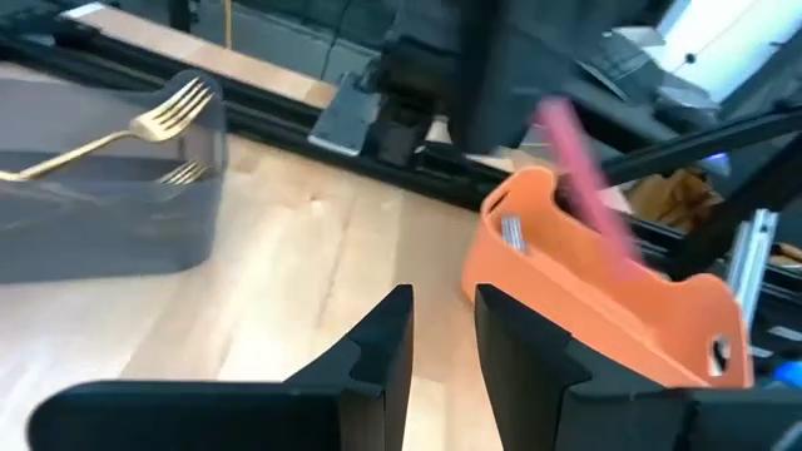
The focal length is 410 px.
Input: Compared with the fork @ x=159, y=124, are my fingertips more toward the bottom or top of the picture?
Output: bottom
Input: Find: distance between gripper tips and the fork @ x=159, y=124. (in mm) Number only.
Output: 279
